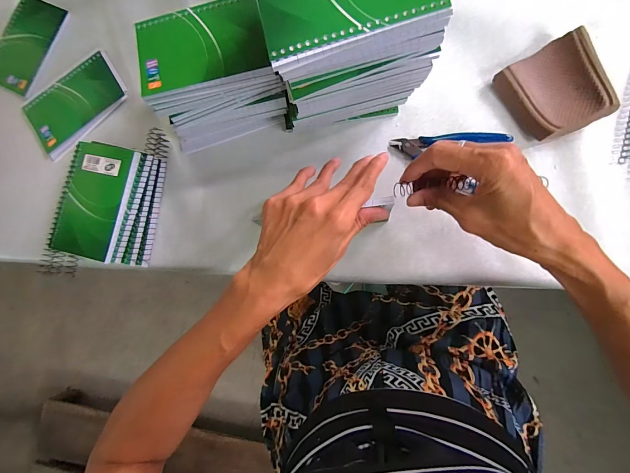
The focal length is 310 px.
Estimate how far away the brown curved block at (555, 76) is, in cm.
31.9
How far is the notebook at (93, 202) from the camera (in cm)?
36.5
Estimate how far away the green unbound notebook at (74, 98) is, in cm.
40.7
